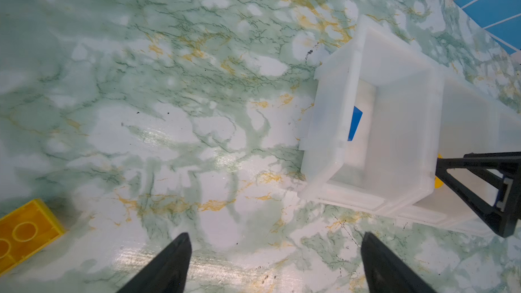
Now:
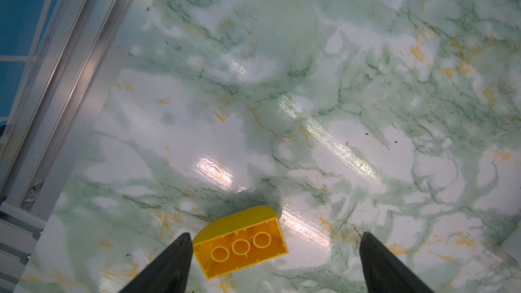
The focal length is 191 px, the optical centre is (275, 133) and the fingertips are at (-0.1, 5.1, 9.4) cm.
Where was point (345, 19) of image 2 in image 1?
[84, 35]
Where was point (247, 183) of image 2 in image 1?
[19, 188]
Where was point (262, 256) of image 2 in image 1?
[29, 249]
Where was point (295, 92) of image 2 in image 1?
[52, 94]
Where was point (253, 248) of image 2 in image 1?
[15, 244]
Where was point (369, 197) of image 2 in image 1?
[165, 164]
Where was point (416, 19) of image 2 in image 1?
[145, 29]
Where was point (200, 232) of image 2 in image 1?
out of view
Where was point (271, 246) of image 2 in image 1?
[39, 237]
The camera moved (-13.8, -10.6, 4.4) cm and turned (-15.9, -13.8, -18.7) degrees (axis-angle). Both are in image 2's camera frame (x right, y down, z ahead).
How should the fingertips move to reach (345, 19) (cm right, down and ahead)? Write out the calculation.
Same point in image 1: (84, 35)
Lens distortion: small
With the camera's turn undone = (84, 35) rotated by (15.9, 13.8, 18.7) degrees = (176, -73)
Shift in x = 176 − 345 = -169 px
Pixels from centre = 176 − 275 = -99 px
Depth = (focal length × move right − pixels from centre × move ahead) / shift = (191 × (-13.8) − (-99) × 4.4) / (-169) = (-2635.8 − (-435.6)) / (-169) = -2200.2 / (-169) = 13.0 cm
Right of the camera ≈ 4.8 cm
Down from the camera ≈ -7.2 cm
From the fingertips = (right, down, depth) − fingertips = (4.8, -7.2, 13.0) − (-0.1, 5.1, 9.4) = (4.9, -12.3, 3.6) cm
Between the fingers? no
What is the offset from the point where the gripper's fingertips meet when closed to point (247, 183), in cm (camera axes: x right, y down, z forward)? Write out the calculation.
Same point in image 1: (19, 188)
Lens distortion: small
With the camera's turn undone = (19, 188) rotated by (15.9, 13.8, 18.7) degrees = (119, 68)
Shift in x = 119 − 247 = -128 px
Pixels from centre = 119 − 275 = -156 px
Depth = (focal length × move right − pixels from centre × move ahead) / shift = (191 × (-13.8) − (-156) × 4.4) / (-128) = (-2635.8 − (-686.4)) / (-128) = -1949.4 / (-128) = 15.2 cm
Right of the camera ≈ -2.2 cm
Down from the camera ≈ 3.8 cm
From the fingertips = (right, down, depth) − fingertips = (-2.2, 3.8, 15.2) − (-0.1, 5.1, 9.4) = (-2.1, -1.3, 5.8) cm
Between the fingers? no
